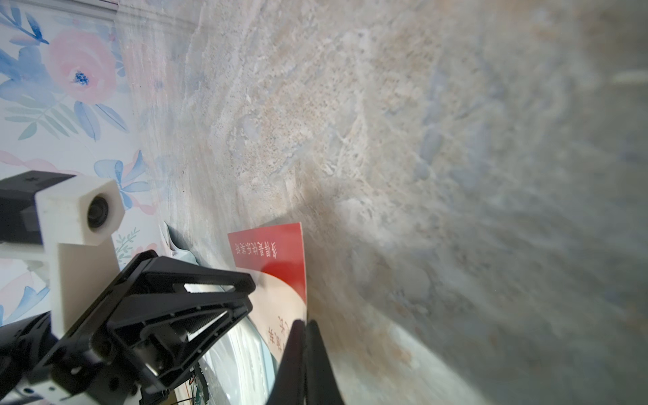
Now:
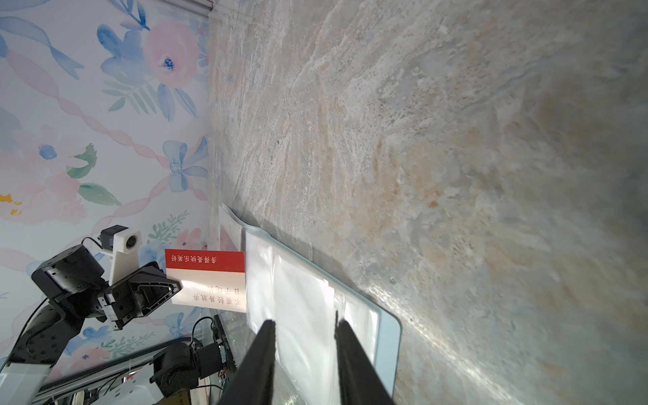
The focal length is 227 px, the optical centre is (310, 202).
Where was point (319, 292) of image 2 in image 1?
hidden
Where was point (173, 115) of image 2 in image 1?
[99, 133]
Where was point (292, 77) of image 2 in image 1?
[179, 109]
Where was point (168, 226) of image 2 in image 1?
[118, 247]
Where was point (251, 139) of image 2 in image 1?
[167, 163]
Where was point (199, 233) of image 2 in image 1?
[154, 248]
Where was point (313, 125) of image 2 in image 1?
[200, 162]
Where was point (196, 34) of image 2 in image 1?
[107, 41]
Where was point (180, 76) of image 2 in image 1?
[98, 90]
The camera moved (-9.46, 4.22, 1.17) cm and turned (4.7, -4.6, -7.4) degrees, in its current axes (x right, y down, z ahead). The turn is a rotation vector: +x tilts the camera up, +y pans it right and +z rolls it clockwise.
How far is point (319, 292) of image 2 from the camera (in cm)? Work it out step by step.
Match in image 1: hidden, so can't triangulate
Depth ≈ 22.9 cm
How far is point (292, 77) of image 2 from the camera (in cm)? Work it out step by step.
Match in image 1: (179, 109)
Lens distortion: small, but non-square pixels can throw off triangulation
Depth ≈ 26.6 cm
